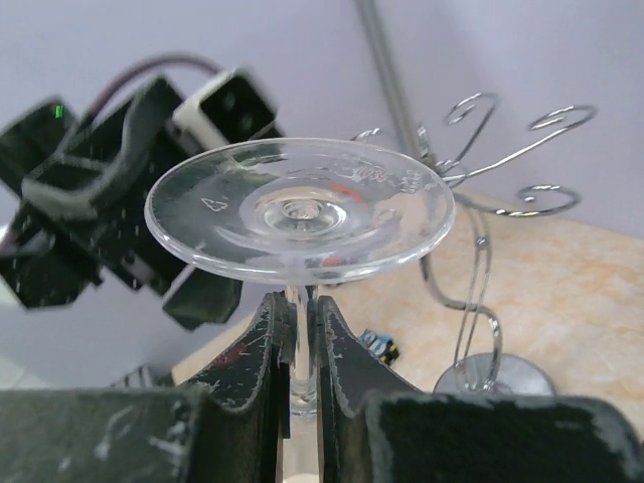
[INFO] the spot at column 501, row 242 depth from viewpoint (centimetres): 76.8
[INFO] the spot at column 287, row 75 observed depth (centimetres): 82.3
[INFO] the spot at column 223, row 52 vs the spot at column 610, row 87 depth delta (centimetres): 17.6
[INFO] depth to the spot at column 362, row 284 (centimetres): 81.9
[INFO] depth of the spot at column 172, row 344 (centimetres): 87.7
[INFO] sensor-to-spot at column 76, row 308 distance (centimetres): 76.5
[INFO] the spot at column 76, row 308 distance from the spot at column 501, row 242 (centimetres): 76.3
